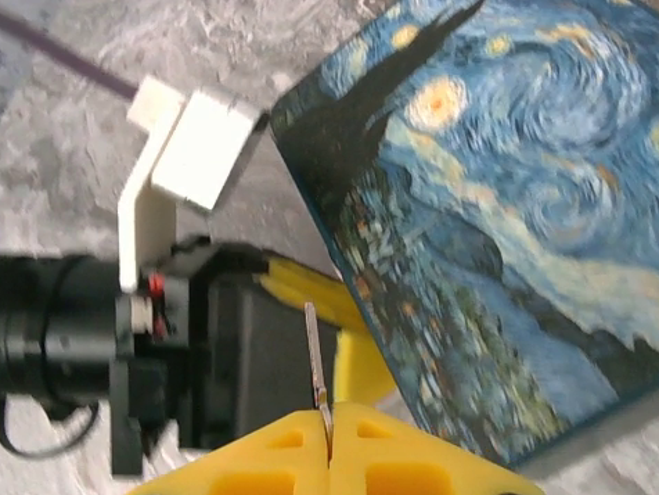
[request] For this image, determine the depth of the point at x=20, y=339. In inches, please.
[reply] 7.4 inches
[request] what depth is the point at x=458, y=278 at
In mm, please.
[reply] 165 millimetres
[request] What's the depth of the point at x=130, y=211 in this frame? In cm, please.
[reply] 17.8 centimetres
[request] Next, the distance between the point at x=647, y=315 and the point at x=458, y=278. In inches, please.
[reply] 2.0 inches
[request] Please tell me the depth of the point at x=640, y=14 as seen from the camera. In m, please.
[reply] 0.168 metres
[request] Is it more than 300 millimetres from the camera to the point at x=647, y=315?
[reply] nope
